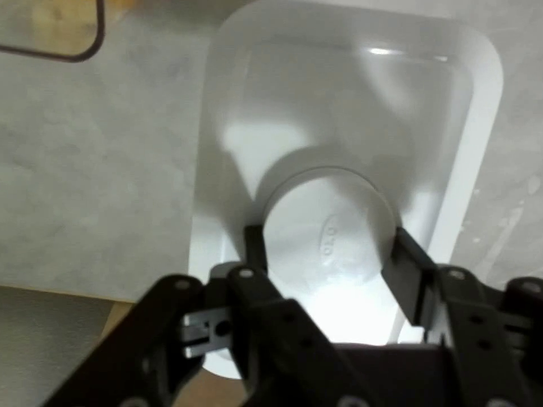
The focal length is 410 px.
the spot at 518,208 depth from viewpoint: 479 mm
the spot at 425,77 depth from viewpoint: 145 mm
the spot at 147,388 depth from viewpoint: 83 mm
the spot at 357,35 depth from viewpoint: 137 mm
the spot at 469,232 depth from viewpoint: 500 mm
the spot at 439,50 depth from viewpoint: 139 mm
